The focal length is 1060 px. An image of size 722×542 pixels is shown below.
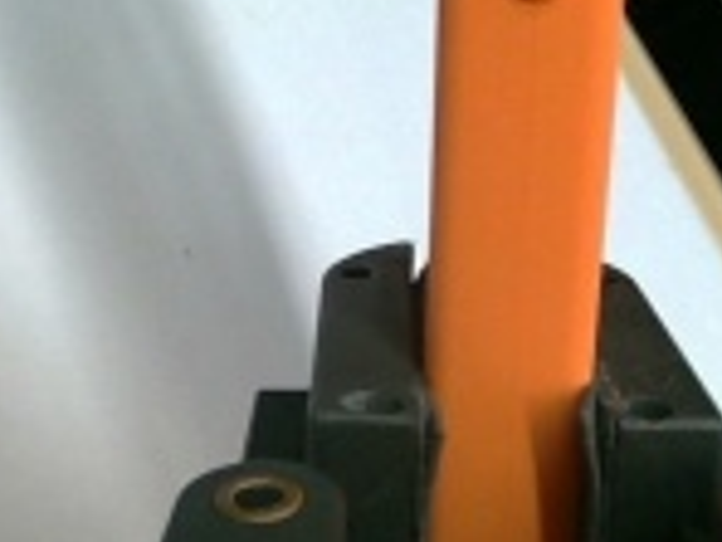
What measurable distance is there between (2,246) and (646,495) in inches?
5.01

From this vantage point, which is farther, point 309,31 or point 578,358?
point 309,31

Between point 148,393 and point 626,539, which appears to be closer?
point 626,539

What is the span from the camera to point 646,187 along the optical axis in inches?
14.27

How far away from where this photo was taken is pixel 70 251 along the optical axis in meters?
0.18

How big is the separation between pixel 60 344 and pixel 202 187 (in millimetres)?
52

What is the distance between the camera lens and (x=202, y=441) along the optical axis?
18.2 centimetres

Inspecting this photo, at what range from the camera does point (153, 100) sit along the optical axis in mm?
214

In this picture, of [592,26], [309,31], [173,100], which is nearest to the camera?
[592,26]

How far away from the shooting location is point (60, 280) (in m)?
0.18

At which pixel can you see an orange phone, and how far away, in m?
(529,158), 0.075 m

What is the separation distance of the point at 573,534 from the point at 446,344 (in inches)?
0.69

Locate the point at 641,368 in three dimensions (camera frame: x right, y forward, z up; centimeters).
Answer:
(2.1, 8.1, -0.7)

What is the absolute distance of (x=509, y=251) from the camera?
76 mm

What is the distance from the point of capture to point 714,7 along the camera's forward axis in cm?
146.8

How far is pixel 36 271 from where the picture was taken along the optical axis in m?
0.17

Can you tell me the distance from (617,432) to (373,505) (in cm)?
1.8

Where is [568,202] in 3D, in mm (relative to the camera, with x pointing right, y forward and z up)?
(15, 75, 5)
